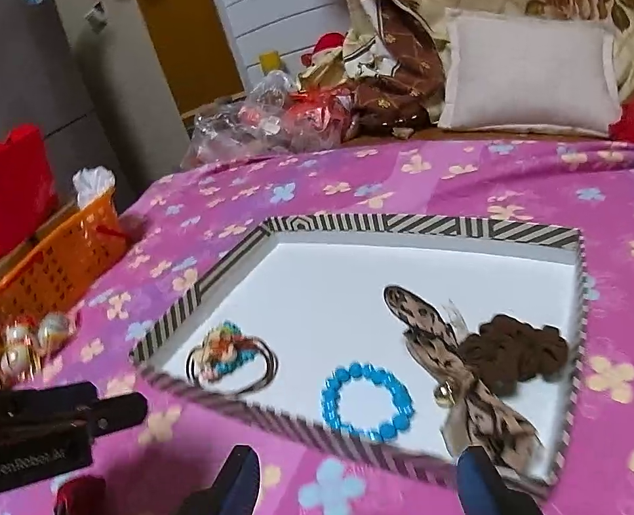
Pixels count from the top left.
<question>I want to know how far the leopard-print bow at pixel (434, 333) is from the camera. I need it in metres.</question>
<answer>Approx. 0.234 m.</answer>
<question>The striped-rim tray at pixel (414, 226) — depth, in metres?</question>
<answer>Approx. 0.371 m.</answer>
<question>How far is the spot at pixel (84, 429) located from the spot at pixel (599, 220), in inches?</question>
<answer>Approx. 18.2 in.</answer>
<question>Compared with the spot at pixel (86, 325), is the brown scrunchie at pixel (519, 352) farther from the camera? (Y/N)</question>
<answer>N.</answer>
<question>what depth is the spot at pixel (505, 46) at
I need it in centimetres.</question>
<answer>Approx. 78.5 cm.</answer>
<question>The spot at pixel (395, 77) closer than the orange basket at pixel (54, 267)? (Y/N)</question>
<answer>N.</answer>
